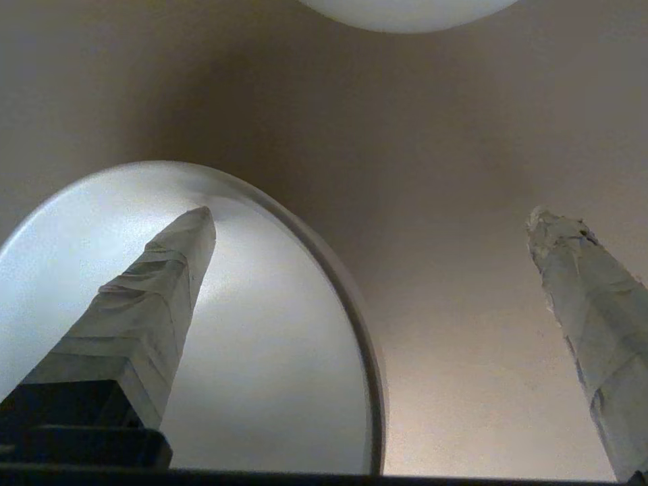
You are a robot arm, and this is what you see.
Q1. Along the viewing direction, how far away is the spot at pixel (x=423, y=299)?
A1. Around 157 millimetres

Q2. Depth estimate for the spot at pixel (x=13, y=104), please.
A2. Around 221 millimetres

Q3. camera to the spot at pixel (x=479, y=221) distance pls
A3. Around 152 millimetres

Q4. Is the spot at pixel (x=382, y=76) less than 100 millimetres out from the lens? Return a boolean.
A4. False

Q5. I'm checking: the spot at pixel (x=194, y=387) further than 400 millimetres from the camera? Return a boolean.
A5. False

Q6. Distance from camera to the spot at pixel (x=135, y=77): does it exceed 100 millimetres? Return a boolean.
A6. True

Q7. So how far away from us is the spot at pixel (x=209, y=146) in this picture?
A7. Around 186 millimetres

